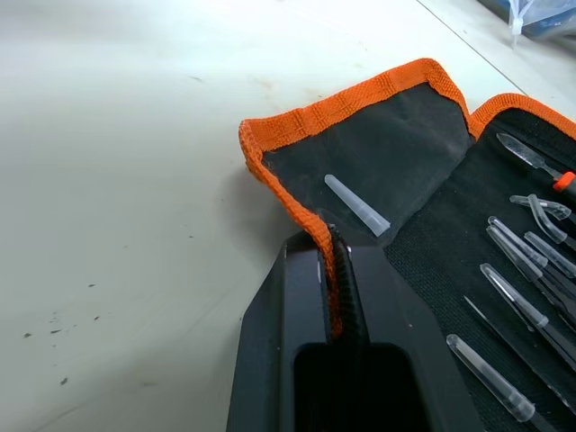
Relative to the camera, pixel (469,380) sits at a depth of 9.5 centimetres.
The tool roll at (431,180) and pixel (340,193) sit about 4.9 centimetres from each other.
Of the pair pixel (153,142) and the tool roll at (431,180), the one farther out is the tool roll at (431,180).
